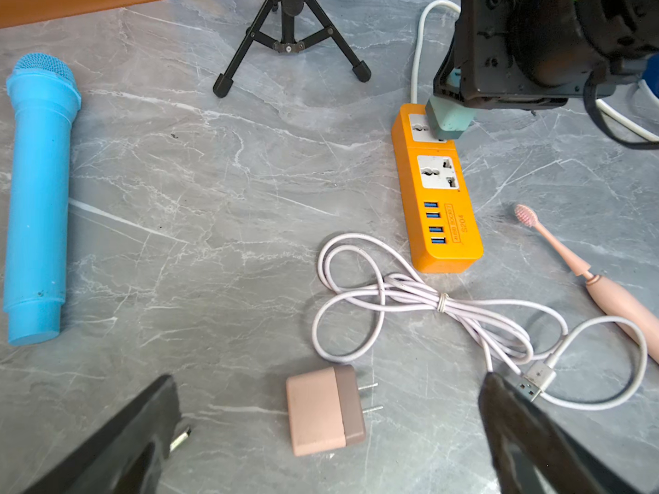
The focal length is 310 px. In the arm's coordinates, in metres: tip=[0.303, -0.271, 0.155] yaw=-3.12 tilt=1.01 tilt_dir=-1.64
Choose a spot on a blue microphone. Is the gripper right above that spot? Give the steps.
Blue microphone: pixel (41, 84)
Spot straight below the gripper: (306, 399)
Error right in the picture ≈ -0.230 m
Error up in the picture ≈ 0.213 m
Picture right, in the arm's axes = (cos(yaw), sin(yaw)) = (cos(-3.12), sin(-3.12)) = (-1.000, -0.022)
Picture up, in the arm's axes = (-sin(yaw), cos(yaw)) = (0.022, -1.000)
Move = error right × picture right + error up × picture up = -0.230 × (-1.000, -0.022) + 0.213 × (0.022, -1.000) = (0.235, -0.208) m
Goal = tip + move = (0.303, -0.271) + (0.235, -0.208) = (0.538, -0.479) m
Length of the move = √(0.235² + (-0.208)²) = 0.314 m
Lined up (within 0.02 m)? 0.314 ≥ 0.02, so no
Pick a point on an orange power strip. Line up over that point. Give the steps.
Orange power strip: pixel (440, 218)
Spot straight below the gripper: (306, 399)
Error right in the picture ≈ 0.107 m
Error up in the picture ≈ 0.124 m
Picture right, in the arm's axes = (cos(yaw), sin(yaw)) = (cos(-3.12), sin(-3.12)) = (-1.000, -0.022)
Picture up, in the arm's axes = (-sin(yaw), cos(yaw)) = (0.022, -1.000)
Move = error right × picture right + error up × picture up = 0.107 × (-1.000, -0.022) + 0.124 × (0.022, -1.000) = (-0.104, -0.126) m
Goal = tip + move = (0.303, -0.271) + (-0.104, -0.126) = (0.199, -0.397) m
Length of the move = √((-0.104)² + (-0.126)²) = 0.163 m
Lined up already (within 0.02 m)? 0.163 ≥ 0.02, so no
